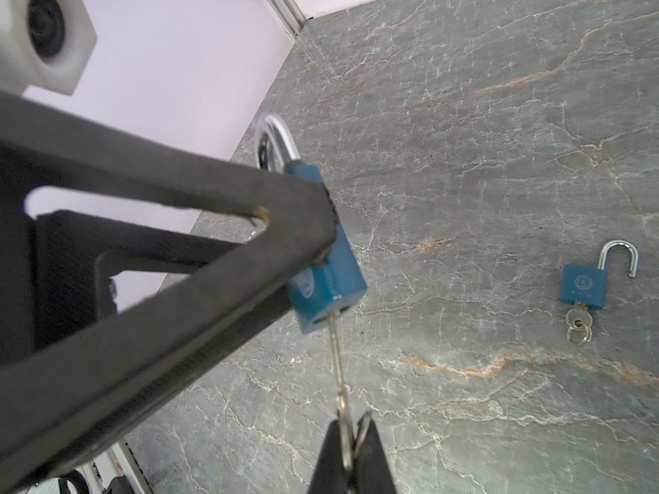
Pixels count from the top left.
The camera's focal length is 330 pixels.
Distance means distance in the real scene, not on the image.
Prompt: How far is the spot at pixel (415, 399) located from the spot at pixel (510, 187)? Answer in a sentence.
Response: It's about 18.6 cm.

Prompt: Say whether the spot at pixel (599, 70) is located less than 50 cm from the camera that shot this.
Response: yes

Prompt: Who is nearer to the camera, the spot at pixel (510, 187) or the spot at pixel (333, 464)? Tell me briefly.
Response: the spot at pixel (333, 464)

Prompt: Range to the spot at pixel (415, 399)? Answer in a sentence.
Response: It's 25.8 cm away.

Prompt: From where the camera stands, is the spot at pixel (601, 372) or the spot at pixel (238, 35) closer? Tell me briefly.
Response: the spot at pixel (601, 372)

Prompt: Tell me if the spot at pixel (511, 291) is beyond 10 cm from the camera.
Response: yes

